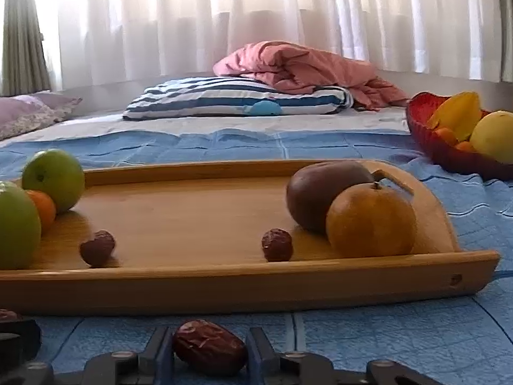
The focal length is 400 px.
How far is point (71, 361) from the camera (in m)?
0.17
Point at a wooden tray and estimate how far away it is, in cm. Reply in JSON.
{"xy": [188, 228], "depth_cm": 29.7}
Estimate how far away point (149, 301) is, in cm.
19.8
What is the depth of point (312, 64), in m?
1.10
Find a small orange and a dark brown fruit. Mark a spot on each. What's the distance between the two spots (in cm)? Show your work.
Small orange: at (48, 211), depth ≈ 29.5 cm
Dark brown fruit: at (212, 351), depth ≈ 13.7 cm
Gap across the image ≈ 14.0 cm
Depth gap = 29.5 - 13.7 = 15.8 cm
Total distance = √(gap across the image² + depth gap²) = √(14.0² + 15.8²) = 21.1 cm
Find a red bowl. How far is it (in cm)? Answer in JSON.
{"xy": [423, 104], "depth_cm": 55.8}
